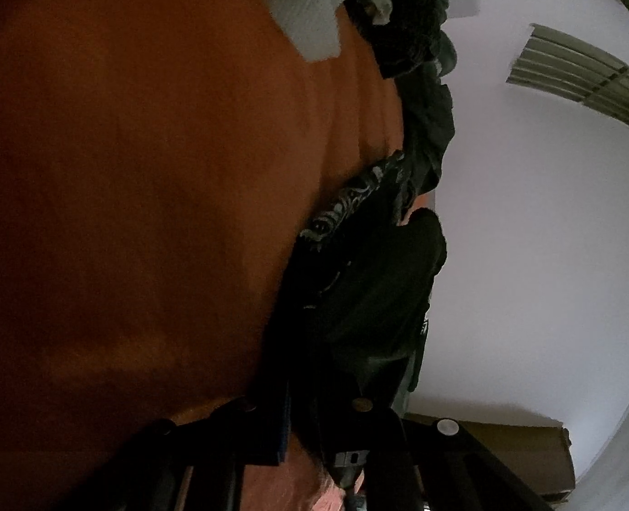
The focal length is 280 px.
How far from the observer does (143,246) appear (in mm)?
67

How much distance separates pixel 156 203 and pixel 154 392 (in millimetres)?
58

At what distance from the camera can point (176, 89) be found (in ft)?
0.218

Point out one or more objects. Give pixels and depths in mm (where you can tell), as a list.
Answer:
- black-and-white patterned band [351,194]
- orange blanket [123,194]: 59 mm
- cardboard box [510,450]
- black garment [373,294]: 136 mm
- white cloth [305,26]

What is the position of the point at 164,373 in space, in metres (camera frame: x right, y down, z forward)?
(-0.048, 0.037, 0.074)

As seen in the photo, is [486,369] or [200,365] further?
[486,369]

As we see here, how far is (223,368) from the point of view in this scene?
0.328ft

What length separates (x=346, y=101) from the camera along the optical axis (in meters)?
0.177

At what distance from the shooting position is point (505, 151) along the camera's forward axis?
1002 millimetres

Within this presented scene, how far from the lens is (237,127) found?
93 millimetres

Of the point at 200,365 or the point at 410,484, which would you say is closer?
the point at 410,484

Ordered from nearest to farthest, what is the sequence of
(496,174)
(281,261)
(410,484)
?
(410,484)
(281,261)
(496,174)

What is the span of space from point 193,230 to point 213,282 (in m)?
0.021

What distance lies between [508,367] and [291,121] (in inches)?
60.39

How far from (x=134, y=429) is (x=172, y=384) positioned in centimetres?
2.1

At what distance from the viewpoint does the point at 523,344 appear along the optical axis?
1.062 meters

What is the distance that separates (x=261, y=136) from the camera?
0.348ft

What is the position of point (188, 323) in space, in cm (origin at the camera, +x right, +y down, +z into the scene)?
(-4.1, 2.2, 8.3)
